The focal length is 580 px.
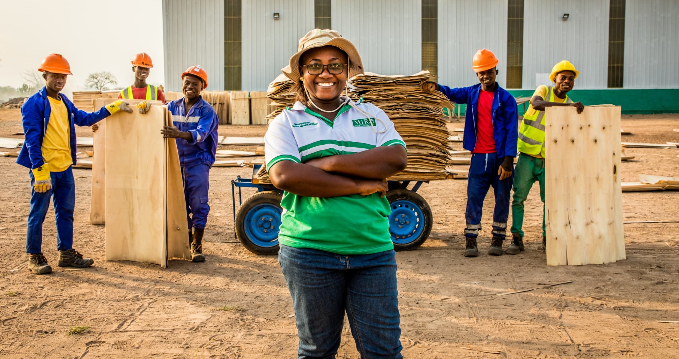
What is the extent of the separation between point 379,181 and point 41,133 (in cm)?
426

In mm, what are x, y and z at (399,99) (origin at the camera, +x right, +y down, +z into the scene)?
(690, -915, 6598)

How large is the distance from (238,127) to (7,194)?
1392 cm

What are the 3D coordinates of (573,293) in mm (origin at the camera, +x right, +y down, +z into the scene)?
(2045, 994, 5043)

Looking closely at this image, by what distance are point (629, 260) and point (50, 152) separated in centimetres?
599

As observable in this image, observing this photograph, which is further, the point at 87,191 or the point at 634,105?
the point at 634,105

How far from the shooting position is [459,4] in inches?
1101

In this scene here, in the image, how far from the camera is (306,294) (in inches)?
98.7

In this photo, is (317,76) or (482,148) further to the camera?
(482,148)

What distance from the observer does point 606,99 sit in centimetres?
2819

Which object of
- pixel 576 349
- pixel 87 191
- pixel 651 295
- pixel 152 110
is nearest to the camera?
pixel 576 349

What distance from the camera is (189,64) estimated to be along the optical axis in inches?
1080

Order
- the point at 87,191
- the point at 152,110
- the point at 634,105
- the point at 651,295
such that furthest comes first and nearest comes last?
1. the point at 634,105
2. the point at 87,191
3. the point at 152,110
4. the point at 651,295

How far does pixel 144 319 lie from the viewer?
445 centimetres

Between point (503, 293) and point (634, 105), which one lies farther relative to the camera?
point (634, 105)

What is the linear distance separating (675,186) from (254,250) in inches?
307

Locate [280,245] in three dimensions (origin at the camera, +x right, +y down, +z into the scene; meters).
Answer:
(-0.27, 0.31, 2.67)

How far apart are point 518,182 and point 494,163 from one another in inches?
17.0

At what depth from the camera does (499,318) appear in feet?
14.6

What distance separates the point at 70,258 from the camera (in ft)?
19.3

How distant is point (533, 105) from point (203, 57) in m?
23.5

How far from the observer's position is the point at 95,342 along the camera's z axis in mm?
3992

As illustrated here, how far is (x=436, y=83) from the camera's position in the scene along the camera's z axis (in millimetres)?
6594
